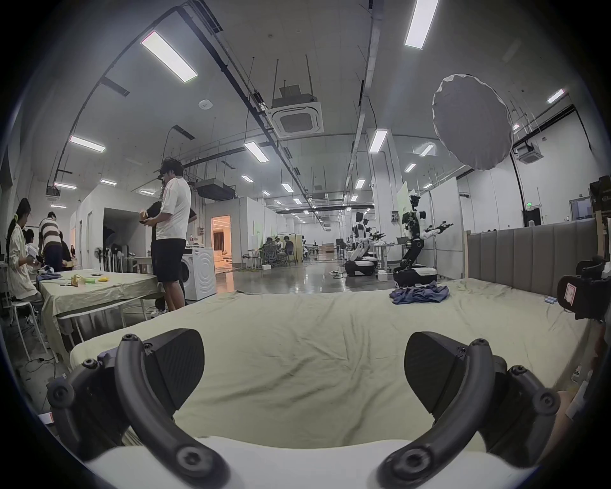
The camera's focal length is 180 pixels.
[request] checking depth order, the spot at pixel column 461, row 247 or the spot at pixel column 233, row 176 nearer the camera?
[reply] the spot at pixel column 461, row 247
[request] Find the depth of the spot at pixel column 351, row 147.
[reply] 6.98 m
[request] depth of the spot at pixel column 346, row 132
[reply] 6.19 m
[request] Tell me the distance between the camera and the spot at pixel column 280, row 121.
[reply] 3.06 m
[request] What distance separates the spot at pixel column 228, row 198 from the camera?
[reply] 7.53 m
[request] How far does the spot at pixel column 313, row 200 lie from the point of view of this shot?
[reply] 8.70 m
